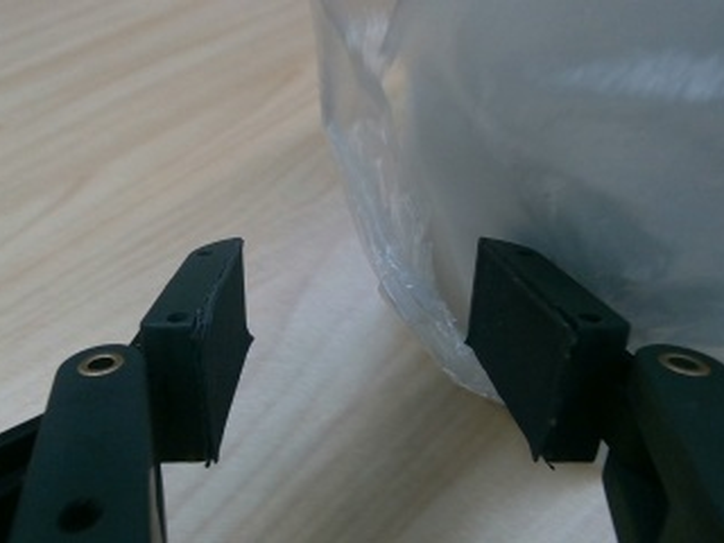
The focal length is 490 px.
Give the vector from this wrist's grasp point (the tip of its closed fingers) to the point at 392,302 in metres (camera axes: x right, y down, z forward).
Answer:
(0.009, 0.008, 0.053)

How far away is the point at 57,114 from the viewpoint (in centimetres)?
22.3

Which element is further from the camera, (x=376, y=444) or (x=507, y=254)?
(x=376, y=444)

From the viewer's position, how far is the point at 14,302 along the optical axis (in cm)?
16.4

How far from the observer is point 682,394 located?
67 millimetres

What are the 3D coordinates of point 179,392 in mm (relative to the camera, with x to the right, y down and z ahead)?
(-29, 19, 76)

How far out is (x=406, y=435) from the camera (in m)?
0.143

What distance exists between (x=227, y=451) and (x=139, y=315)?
58mm

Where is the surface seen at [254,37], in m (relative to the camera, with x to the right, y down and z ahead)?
(-0.058, -0.126, 0.259)

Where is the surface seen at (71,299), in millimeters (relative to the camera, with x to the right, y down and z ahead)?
(-103, 10, 165)

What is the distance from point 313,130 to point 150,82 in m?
0.092

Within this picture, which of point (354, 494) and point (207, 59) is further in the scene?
point (207, 59)

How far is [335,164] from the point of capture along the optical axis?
198mm

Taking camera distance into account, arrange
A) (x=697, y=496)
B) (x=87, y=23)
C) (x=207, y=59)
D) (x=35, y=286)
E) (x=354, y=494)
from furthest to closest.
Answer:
(x=87, y=23)
(x=207, y=59)
(x=35, y=286)
(x=354, y=494)
(x=697, y=496)

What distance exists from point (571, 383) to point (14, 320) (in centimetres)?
17.3

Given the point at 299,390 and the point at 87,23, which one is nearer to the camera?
the point at 299,390

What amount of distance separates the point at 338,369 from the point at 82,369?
0.094 metres

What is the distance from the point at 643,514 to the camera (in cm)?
6.8

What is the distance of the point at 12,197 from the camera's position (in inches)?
7.57

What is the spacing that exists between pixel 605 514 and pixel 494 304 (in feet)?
0.250

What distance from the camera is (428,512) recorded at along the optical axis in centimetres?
13.2

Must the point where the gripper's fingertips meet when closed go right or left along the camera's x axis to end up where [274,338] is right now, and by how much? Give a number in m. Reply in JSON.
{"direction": "left", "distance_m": 0.029}

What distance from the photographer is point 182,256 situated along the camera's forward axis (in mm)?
176

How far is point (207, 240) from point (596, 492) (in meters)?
0.147

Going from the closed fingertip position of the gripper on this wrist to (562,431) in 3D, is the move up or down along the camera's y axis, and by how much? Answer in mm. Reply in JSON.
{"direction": "down", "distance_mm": 23}

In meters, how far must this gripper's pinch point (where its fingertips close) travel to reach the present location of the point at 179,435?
0.052

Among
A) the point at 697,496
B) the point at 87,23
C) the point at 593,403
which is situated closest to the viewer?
the point at 697,496
